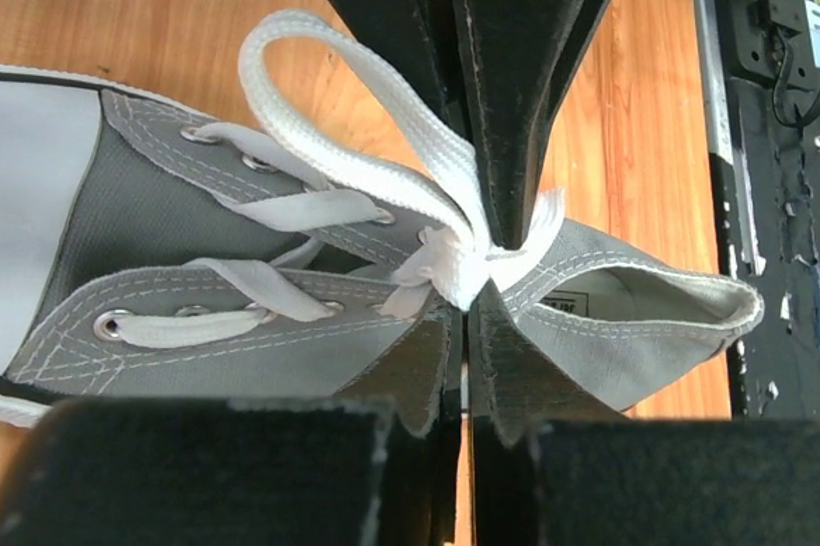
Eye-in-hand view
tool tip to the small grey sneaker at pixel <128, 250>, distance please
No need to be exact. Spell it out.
eight centimetres
